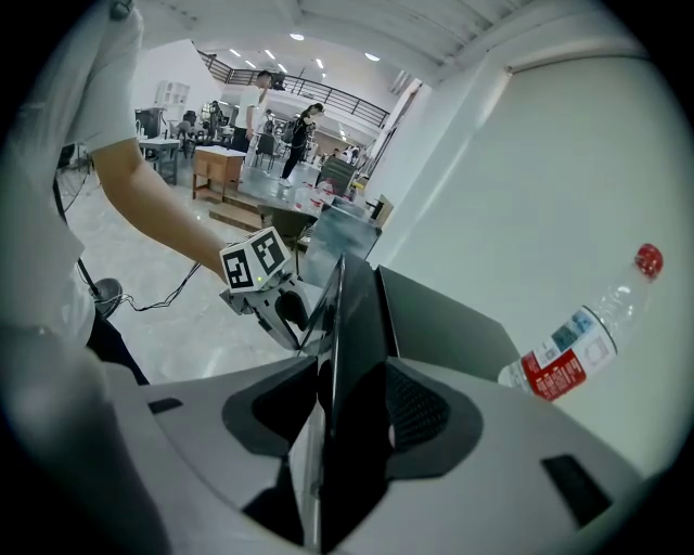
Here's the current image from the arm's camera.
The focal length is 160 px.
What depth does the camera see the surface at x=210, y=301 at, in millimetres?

1033 mm

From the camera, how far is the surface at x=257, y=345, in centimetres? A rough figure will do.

101 cm

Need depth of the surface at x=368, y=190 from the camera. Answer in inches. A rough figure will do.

109 in

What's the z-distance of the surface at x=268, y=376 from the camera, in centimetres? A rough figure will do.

7 cm

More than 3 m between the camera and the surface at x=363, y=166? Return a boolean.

True

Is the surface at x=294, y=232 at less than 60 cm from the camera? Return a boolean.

False

